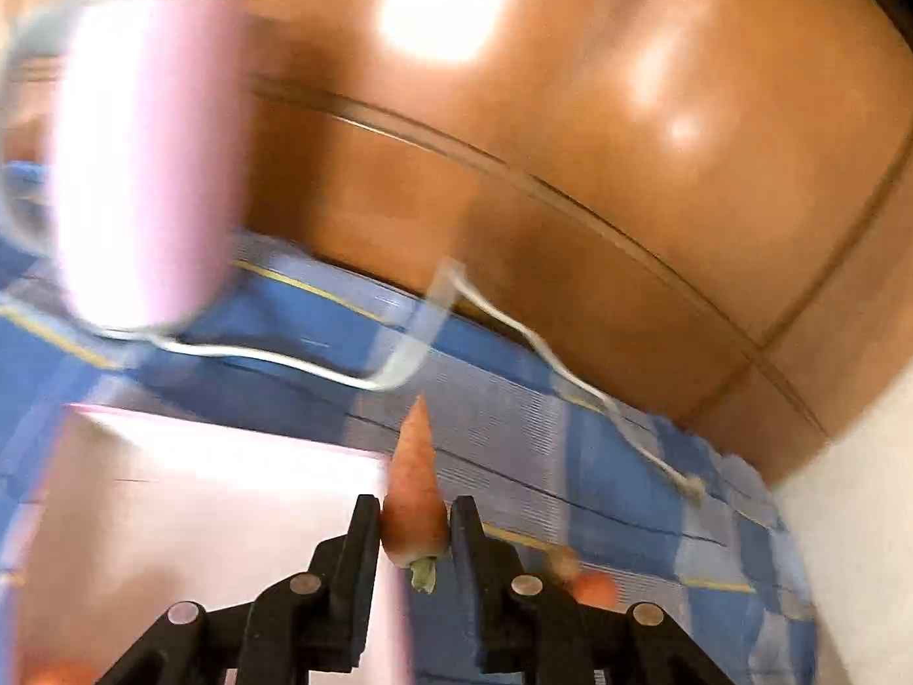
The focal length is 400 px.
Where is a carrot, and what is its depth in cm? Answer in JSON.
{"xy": [414, 522], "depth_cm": 11.3}
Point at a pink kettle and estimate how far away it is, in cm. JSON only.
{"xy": [148, 146], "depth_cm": 14.9}
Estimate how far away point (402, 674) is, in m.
0.15
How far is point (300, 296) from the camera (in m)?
0.32
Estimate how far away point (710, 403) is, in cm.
43.2
